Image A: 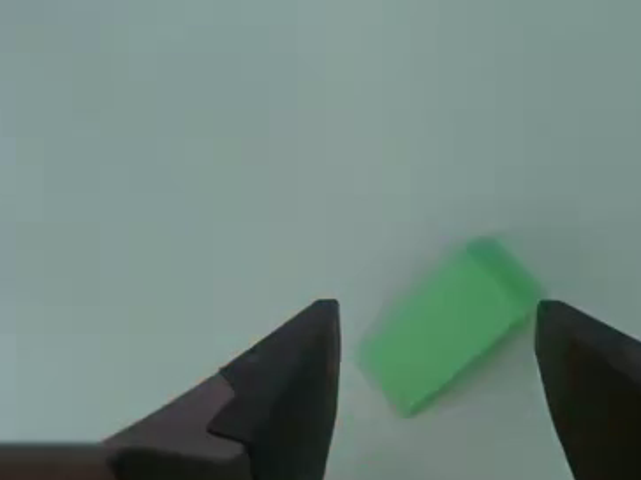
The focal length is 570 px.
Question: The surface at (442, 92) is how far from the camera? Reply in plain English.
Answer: From the look of it, the surface at (442, 92) is 21.6 centimeters from the camera.

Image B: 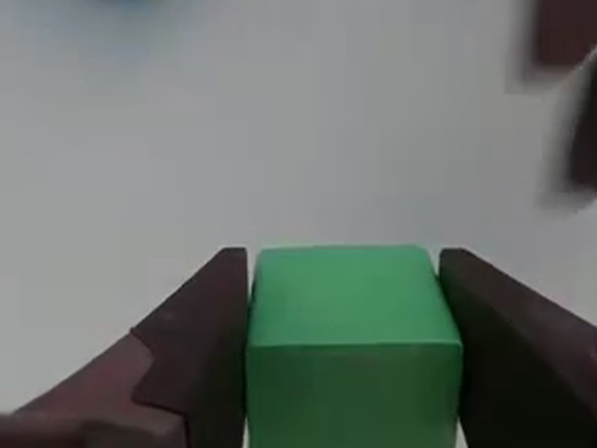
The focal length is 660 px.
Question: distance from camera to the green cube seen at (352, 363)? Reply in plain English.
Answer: Measured from the camera, the green cube seen at (352, 363) is 8.8 centimeters away.

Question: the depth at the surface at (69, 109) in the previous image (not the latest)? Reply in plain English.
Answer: From the lens, the surface at (69, 109) in the previous image (not the latest) is about 27.1 centimeters away.

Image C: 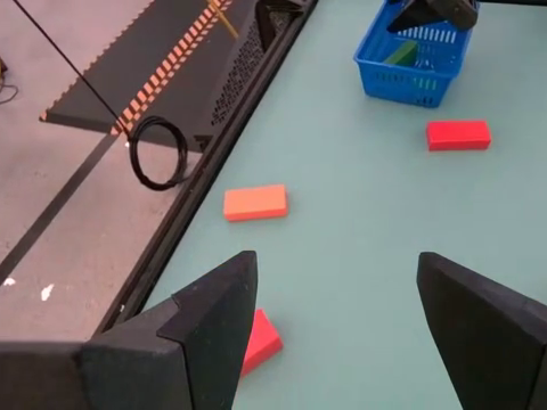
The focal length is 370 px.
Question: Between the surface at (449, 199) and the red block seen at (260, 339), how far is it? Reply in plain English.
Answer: The real-world distance between the red block seen at (260, 339) and the surface at (449, 199) is approximately 21.9 centimeters.

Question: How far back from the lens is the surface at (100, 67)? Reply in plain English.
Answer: The range from the camera to the surface at (100, 67) is 201.3 centimeters.

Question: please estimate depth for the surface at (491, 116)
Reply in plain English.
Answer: From where the picture was taken, the surface at (491, 116) is about 39.0 centimeters away.

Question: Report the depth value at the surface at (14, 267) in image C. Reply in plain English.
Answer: The range from the camera to the surface at (14, 267) in image C is 140.5 centimeters.

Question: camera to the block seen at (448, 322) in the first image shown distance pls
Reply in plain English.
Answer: The block seen at (448, 322) in the first image shown appears at a camera distance of 18.1 centimeters.

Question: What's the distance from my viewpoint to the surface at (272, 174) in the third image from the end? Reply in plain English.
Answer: Along the camera's viewing axis, the surface at (272, 174) in the third image from the end is 23.2 centimeters out.

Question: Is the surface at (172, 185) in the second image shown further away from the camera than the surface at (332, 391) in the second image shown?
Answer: Yes

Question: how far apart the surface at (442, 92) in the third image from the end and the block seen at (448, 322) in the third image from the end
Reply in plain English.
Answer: The surface at (442, 92) in the third image from the end and the block seen at (448, 322) in the third image from the end sit about 9.1 centimeters from each other.

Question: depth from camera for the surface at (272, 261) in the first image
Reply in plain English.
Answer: In camera coordinates, the surface at (272, 261) in the first image has a depth of 22.5 centimeters.

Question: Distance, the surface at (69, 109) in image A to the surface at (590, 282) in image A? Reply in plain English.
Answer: The actual distance between the surface at (69, 109) in image A and the surface at (590, 282) in image A is close to 23.4 centimeters.

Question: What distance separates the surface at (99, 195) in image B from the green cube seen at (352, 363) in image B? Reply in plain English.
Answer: A straight line from the surface at (99, 195) in image B to the green cube seen at (352, 363) in image B would be 24.7 centimeters long.

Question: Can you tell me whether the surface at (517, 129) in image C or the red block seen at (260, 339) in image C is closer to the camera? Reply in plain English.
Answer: Of the red block seen at (260, 339) in image C and the surface at (517, 129) in image C, the one nearer the lens is the red block seen at (260, 339) in image C.

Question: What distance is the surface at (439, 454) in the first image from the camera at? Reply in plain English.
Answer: The surface at (439, 454) in the first image lies at roughly 19.3 centimeters from the camera.

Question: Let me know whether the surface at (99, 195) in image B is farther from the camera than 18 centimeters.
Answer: Yes

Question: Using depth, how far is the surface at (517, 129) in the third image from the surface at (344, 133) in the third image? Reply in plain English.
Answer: A string stretched from the surface at (517, 129) in the third image to the surface at (344, 133) in the third image would measure 18.6 centimeters.

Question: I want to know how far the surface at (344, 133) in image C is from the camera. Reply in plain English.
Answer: The surface at (344, 133) in image C sits 41.3 centimeters from the camera.

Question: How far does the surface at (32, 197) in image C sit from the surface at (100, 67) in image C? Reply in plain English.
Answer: The straight-line distance between the surface at (100, 67) in image C and the surface at (32, 197) in image C is 81.8 centimeters.

